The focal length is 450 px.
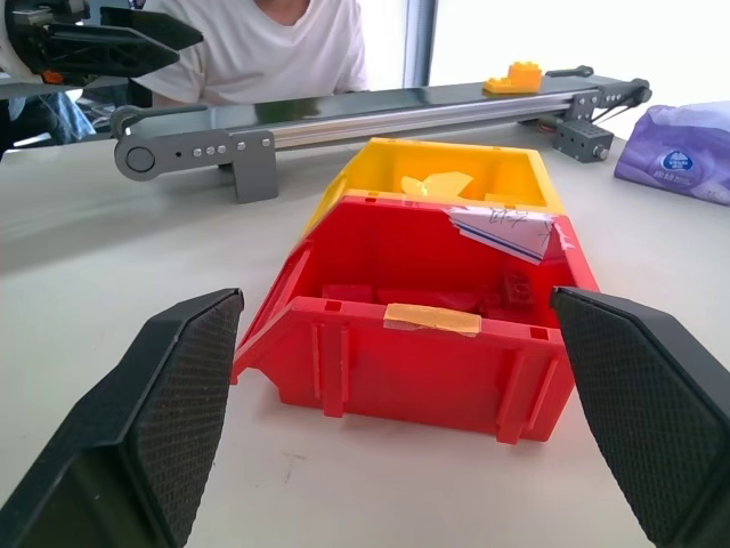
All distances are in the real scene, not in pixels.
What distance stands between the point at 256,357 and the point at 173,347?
0.154 m

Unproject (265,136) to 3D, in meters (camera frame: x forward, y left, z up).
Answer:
(0.444, 0.093, 0.135)

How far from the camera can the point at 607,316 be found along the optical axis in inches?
3.17

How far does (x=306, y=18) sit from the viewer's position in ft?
2.727

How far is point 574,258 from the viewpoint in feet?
0.778

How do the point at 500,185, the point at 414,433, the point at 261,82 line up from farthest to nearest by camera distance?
the point at 261,82
the point at 500,185
the point at 414,433

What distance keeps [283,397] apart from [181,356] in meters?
0.182

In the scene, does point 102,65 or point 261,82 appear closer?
point 102,65

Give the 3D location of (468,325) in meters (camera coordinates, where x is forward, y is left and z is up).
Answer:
(0.190, -0.046, -0.022)

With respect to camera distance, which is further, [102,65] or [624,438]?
[102,65]

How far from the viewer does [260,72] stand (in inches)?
32.87

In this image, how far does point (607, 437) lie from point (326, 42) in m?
0.929

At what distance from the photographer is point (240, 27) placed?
0.797m

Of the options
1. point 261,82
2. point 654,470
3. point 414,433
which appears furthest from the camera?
point 261,82

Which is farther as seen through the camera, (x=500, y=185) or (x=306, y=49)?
(x=306, y=49)

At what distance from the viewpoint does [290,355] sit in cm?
21.8

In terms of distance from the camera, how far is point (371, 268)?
30.2cm

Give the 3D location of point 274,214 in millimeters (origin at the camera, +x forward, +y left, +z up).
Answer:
(444, 84, 58)

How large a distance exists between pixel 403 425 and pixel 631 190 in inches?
16.81

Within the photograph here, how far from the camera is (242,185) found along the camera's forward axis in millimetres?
455

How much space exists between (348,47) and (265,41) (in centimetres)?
16.6

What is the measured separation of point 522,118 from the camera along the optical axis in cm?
62.4

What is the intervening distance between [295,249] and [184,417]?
232mm
